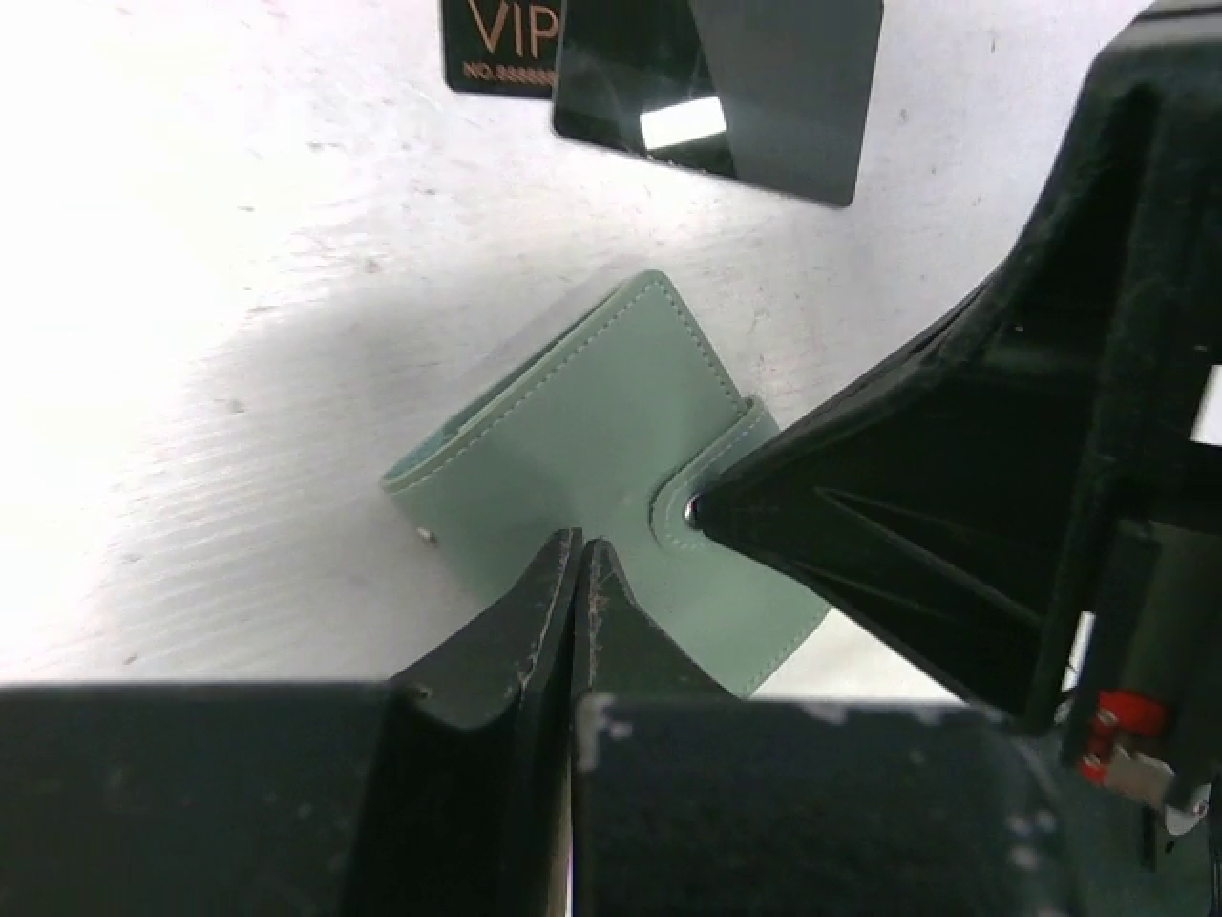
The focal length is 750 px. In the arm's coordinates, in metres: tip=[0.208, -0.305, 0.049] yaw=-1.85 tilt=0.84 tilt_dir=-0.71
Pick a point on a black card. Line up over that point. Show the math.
Black card: at (499, 42)
Going straight down, the gripper lands at: (544, 529)
Error right in the image ≈ -0.007 m
Error up in the image ≈ 0.105 m
Image right, in the arm's axes = (cos(yaw), sin(yaw)) = (cos(-1.85), sin(-1.85)) = (-0.276, -0.961)
Image up, in the arm's axes = (-sin(yaw), cos(yaw)) = (0.961, -0.276)
Move = error right · image right + error up · image up = -0.007 · (-0.276, -0.961) + 0.105 · (0.961, -0.276) = (0.103, -0.022) m
New position = tip + move = (0.208, -0.305) + (0.103, -0.022) = (0.311, -0.327) m
Length of the move = √(0.103² + (-0.022)²) = 0.105 m
Lined up before moving (within 0.02 m)? 0.105 ≥ 0.02, so no
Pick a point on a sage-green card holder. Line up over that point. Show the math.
Sage-green card holder: at (600, 438)
Going straight down, the gripper lands at: (544, 529)
Error right in the image ≈ 0.013 m
Error up in the image ≈ 0.020 m
Image right, in the arm's axes = (cos(yaw), sin(yaw)) = (cos(-1.85), sin(-1.85)) = (-0.276, -0.961)
Image up, in the arm's axes = (-sin(yaw), cos(yaw)) = (0.961, -0.276)
Move = error right · image right + error up · image up = 0.013 · (-0.276, -0.961) + 0.020 · (0.961, -0.276) = (0.016, -0.018) m
New position = tip + move = (0.208, -0.305) + (0.016, -0.018) = (0.224, -0.323) m
Length of the move = √(0.016² + (-0.018)²) = 0.024 m
Lined up before moving (within 0.02 m)? 0.024 ≥ 0.02, so no
